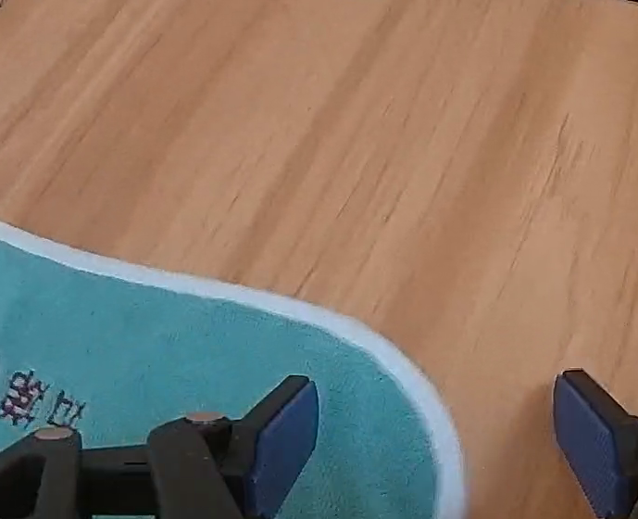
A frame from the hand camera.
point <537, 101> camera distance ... 198 mm
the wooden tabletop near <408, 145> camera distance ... 204 mm
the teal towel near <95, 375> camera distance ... 198 mm
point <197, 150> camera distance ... 232 mm
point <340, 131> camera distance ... 216 mm
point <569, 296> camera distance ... 164 mm
